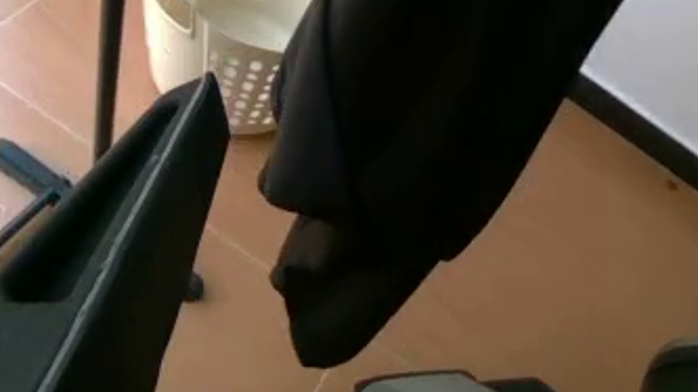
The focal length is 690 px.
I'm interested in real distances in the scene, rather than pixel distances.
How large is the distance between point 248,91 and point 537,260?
2.178 feet

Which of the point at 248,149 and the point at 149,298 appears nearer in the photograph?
the point at 149,298

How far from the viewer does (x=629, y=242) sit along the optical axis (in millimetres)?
1444

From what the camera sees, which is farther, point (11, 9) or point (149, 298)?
point (11, 9)

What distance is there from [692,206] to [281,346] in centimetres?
102.3

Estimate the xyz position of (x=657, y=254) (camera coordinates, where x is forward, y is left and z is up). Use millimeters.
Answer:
(1451, -681, -132)

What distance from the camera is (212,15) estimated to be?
1.342m

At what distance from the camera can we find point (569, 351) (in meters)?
1.283

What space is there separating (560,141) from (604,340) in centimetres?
45.7

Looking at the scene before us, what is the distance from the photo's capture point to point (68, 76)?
1.246 meters

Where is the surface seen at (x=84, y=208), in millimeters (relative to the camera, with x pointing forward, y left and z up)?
(115, 41, -2)

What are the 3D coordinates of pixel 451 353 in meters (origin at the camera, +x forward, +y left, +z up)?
(1.221, -0.184, -0.275)

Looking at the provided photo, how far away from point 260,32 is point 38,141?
0.455 m

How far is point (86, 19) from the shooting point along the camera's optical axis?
1312 millimetres

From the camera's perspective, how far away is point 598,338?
1.312 meters

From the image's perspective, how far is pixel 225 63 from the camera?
3.458ft

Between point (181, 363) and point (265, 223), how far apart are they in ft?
0.895

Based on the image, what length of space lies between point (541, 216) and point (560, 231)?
0.050 meters

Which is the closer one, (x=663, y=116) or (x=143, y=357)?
(x=143, y=357)

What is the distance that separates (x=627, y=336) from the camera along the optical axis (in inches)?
52.49

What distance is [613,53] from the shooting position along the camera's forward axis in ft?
4.731
